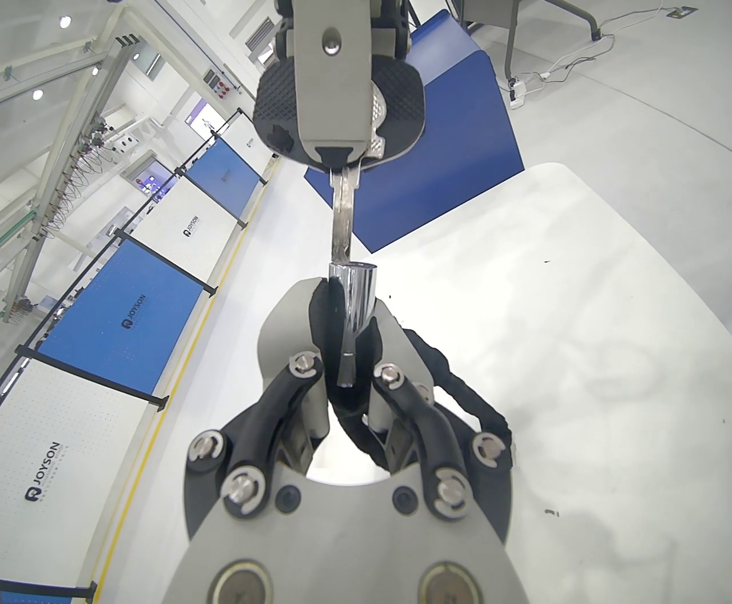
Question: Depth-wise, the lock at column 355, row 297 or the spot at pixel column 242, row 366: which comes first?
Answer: the lock at column 355, row 297

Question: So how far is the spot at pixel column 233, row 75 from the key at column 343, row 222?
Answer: approx. 6.396 metres

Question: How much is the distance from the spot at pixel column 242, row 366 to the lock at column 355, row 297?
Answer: approx. 2.129 metres

